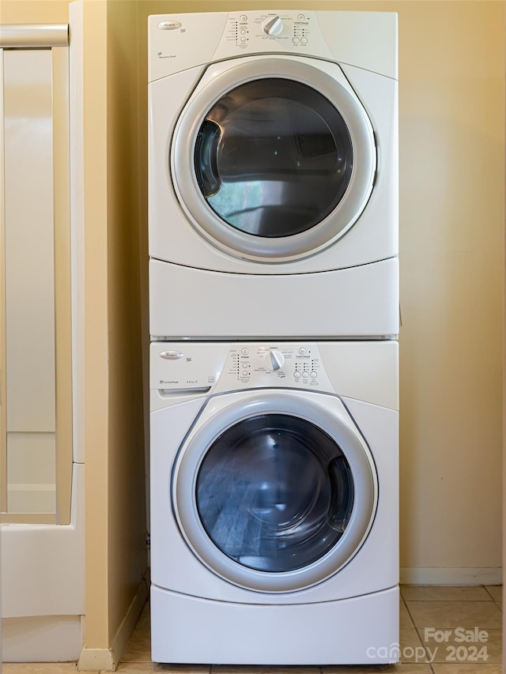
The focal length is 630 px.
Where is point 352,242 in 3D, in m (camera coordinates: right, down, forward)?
(0.24, -0.23, 1.54)

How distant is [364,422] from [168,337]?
531 mm

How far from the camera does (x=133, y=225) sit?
1.98 m

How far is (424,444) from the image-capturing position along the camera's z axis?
2.15 meters

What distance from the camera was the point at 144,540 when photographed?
6.97ft

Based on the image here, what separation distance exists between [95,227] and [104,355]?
1.07 ft

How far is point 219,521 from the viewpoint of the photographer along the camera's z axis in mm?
1538

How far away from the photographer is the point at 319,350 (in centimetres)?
154

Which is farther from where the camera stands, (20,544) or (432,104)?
(432,104)

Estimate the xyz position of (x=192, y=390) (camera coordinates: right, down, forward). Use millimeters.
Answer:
(-149, 133, 1557)

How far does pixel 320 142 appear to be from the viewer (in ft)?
4.98

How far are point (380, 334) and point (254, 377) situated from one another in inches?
12.9

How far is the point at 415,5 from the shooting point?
2092 millimetres

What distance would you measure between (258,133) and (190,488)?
872 mm

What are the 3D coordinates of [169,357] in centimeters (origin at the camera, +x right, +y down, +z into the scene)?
(-21, 5, 156)

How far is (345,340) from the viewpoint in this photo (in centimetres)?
158

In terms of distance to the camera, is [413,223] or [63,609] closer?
[63,609]

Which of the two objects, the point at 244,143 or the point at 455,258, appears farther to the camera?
the point at 455,258

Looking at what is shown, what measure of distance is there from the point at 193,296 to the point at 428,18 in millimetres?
1315

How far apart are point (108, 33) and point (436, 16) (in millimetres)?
1122

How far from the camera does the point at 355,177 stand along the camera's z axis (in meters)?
1.51
